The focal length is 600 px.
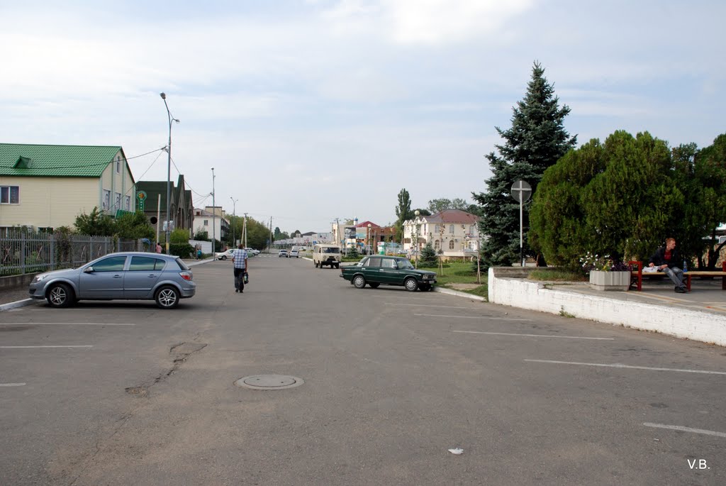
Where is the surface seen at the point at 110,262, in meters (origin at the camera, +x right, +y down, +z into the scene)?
(-6.51, 0.51, 15.55)

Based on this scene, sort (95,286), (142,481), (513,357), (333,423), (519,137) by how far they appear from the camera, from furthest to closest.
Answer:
(519,137), (95,286), (513,357), (333,423), (142,481)

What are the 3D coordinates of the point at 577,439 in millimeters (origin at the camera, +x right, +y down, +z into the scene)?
(1915, 1754, 5375)

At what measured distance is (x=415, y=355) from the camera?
9422 millimetres

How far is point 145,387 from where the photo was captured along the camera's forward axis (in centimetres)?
713

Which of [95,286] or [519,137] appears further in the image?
[519,137]

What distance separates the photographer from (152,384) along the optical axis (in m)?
7.25

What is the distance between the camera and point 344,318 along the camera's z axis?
14.2 m

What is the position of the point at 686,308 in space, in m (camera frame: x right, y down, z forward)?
(6.14, 1.24, 11.42)

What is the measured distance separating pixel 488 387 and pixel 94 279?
37.9ft

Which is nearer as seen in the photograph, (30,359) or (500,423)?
(500,423)

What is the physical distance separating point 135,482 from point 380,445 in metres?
1.96

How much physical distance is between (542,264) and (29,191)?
1554 inches

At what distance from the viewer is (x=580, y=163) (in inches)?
700

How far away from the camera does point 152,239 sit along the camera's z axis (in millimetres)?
43969

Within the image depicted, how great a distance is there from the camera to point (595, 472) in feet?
15.1

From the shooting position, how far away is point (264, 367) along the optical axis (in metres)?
8.35

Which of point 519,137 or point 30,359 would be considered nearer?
point 30,359

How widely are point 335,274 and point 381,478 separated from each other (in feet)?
111

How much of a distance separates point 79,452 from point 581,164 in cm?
1609

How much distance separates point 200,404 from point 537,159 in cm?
2330

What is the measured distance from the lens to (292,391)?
6.98 meters

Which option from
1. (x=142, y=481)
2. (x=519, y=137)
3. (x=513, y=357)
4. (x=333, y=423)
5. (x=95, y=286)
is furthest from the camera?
(x=519, y=137)
